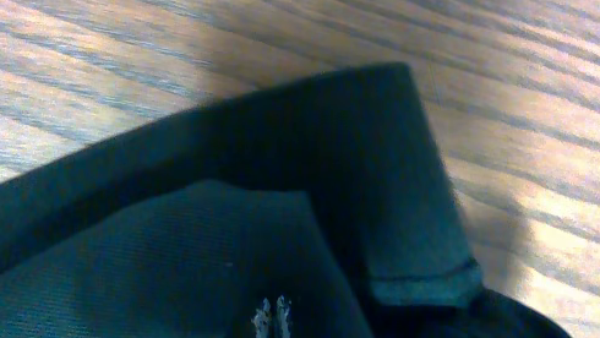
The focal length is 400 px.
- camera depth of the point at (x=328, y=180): 119 millimeters
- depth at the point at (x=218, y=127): 114 millimeters
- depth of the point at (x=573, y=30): 131 millimeters
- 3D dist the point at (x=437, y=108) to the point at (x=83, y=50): 110 millimeters
